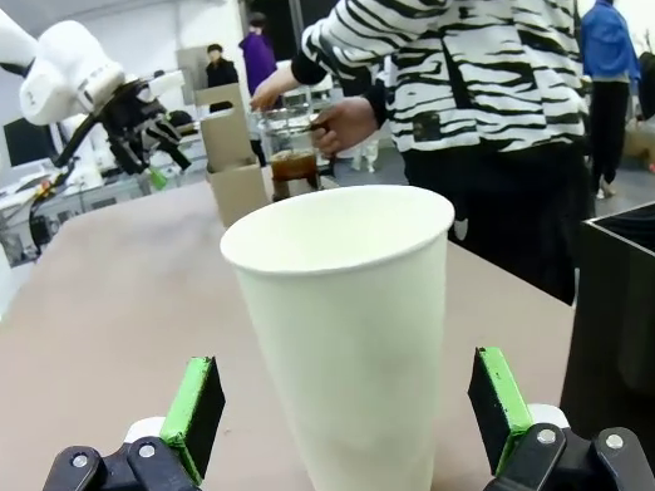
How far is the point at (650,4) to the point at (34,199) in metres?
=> The distance is about 6.27 m.
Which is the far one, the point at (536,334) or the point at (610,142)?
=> The point at (610,142) is more distant.
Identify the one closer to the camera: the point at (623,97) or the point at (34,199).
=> That would be the point at (34,199).
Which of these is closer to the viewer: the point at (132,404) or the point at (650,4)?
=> That's the point at (132,404).
